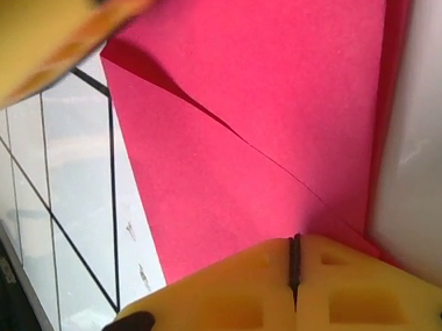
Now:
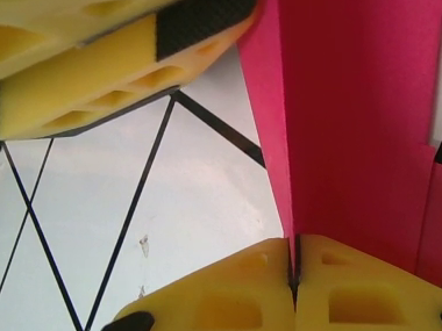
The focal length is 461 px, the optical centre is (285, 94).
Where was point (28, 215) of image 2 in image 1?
[53, 221]
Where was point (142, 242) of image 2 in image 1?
[128, 228]
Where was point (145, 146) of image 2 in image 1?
[106, 146]
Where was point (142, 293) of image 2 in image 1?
[142, 272]
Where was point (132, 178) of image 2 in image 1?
[105, 175]
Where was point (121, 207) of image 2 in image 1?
[107, 202]
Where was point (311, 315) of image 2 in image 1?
on the gripper
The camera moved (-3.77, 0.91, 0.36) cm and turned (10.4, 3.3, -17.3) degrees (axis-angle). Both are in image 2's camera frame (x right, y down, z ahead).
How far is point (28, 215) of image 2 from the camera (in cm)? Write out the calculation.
In image 1: (53, 221)
Lens distortion: small
Without the rotation = (53, 221) rotated by (-10.4, -3.3, 17.3) degrees = (-39, 233)
Parallax in x = -39 - 28 = -67 px
Pixels from centre = -39 - 285 = -324 px
Depth = (focal length * move right - pixels from centre * move ahead) / parallax = (461 * (-3.77) - (-324) * 0.36) / (-67) = (-1737.97 - (-116.64)) / (-67) = -1621.33 / (-67) = 24.2 cm
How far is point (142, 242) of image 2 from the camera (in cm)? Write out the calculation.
In image 1: (128, 228)
Lens distortion: small
Without the rotation = (128, 228) rotated by (-10.4, -3.3, 17.3) degrees = (38, 264)
Parallax in x = 38 - 142 = -104 px
Pixels from centre = 38 - 285 = -247 px
Depth = (focal length * move right - pixels from centre * move ahead) / parallax = (461 * (-3.77) - (-247) * 0.36) / (-104) = (-1737.97 - (-88.92)) / (-104) = -1649.05 / (-104) = 15.9 cm
